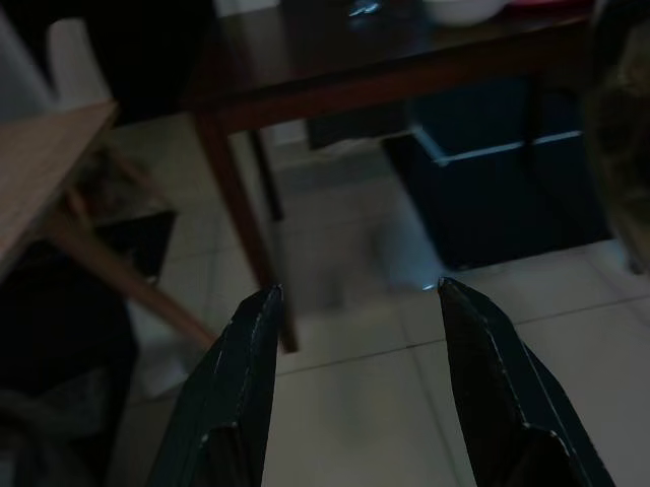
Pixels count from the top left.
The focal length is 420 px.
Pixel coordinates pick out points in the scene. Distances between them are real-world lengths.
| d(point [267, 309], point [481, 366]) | 4.6 cm |
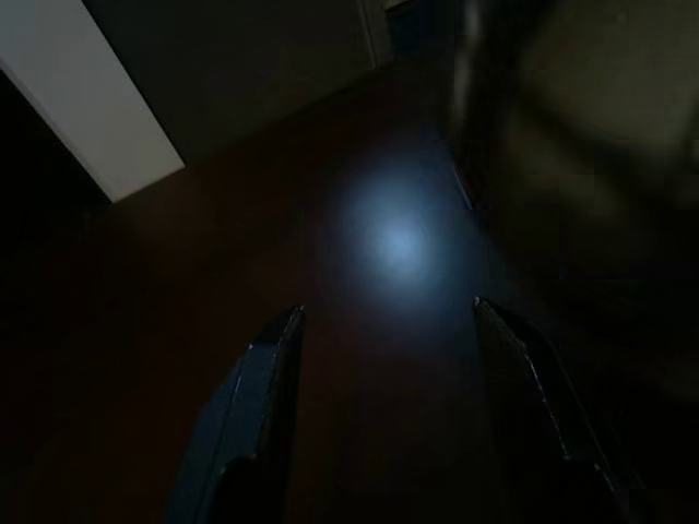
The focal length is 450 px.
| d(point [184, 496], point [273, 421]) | 1.7 cm |
